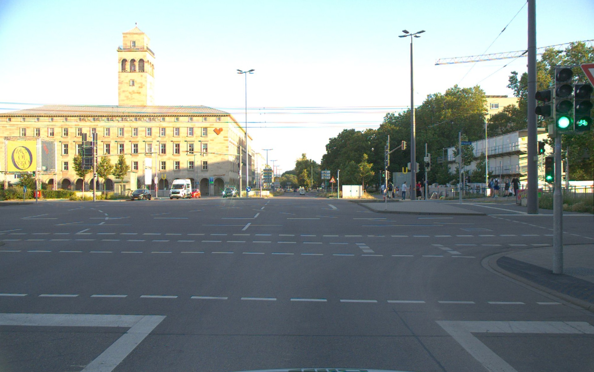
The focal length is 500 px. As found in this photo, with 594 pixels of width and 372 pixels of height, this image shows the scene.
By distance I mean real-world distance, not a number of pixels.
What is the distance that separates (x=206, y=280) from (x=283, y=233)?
8.07 meters

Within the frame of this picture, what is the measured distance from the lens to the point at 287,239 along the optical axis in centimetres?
1494

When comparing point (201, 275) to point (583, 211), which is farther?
point (583, 211)

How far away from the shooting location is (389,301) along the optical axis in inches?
278

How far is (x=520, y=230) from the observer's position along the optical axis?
17080mm

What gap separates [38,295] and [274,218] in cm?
1620

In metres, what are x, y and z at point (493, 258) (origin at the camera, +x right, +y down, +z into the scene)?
(4.43, 1.66, 11.55)

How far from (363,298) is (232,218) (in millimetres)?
16585

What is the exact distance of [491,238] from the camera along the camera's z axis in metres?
15.8

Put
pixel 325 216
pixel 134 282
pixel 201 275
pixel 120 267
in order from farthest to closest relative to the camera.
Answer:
1. pixel 325 216
2. pixel 120 267
3. pixel 201 275
4. pixel 134 282

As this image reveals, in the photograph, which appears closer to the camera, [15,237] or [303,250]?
[303,250]

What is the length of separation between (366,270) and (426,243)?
16.0ft

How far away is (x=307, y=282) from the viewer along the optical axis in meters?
8.39

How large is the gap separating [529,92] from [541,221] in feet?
213

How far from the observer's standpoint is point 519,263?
10.7 metres

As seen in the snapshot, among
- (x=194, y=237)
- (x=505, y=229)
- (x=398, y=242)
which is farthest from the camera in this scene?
(x=505, y=229)

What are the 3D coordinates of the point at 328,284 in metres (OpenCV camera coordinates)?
(0.44, 1.60, 8.26)

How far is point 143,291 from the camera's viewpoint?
7.49m

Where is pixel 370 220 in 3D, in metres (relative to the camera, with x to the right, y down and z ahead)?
(2.94, 1.55, 21.44)

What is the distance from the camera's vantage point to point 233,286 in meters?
7.93

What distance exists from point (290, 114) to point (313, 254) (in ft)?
90.2

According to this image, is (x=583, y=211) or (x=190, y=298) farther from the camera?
(x=583, y=211)

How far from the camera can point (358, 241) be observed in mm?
14416
